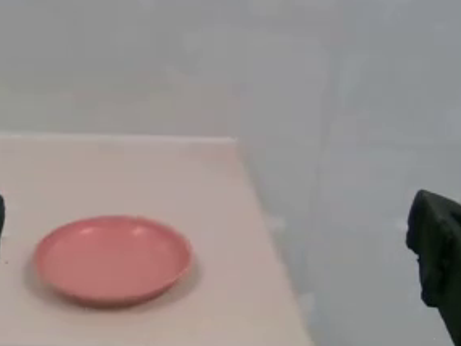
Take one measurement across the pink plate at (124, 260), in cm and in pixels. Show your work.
Real span ≈ 16.4 cm
Endpoints: (34, 260), (191, 260)
Apparent span = 191 - 34 = 157 px
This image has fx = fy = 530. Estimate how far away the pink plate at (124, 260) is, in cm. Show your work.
Distance = focal length × real span / apparent span = 530 × 16.4 / 157 = 55.4 cm
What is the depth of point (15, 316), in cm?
49.5
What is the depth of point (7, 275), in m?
0.554
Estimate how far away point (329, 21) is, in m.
0.880
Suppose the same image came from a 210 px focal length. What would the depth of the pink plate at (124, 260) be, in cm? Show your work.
Distance = focal length × real span / apparent span = 210 × 16.4 / 157 = 21.9 cm
